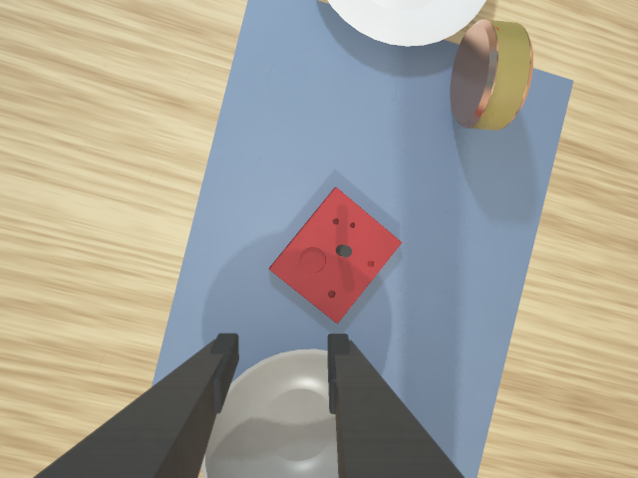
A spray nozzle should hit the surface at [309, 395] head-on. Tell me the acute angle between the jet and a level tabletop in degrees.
90
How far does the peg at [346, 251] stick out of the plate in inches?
0.9
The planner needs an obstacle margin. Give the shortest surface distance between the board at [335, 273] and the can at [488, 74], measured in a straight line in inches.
4.2
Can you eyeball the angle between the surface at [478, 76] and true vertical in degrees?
0
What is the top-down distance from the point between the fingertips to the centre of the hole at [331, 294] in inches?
2.7
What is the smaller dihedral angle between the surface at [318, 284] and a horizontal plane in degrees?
0
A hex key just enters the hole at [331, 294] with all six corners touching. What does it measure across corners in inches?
0.3
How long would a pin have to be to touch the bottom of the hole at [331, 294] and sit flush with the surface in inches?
0.3
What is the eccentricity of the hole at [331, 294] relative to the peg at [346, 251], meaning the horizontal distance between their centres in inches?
1.5
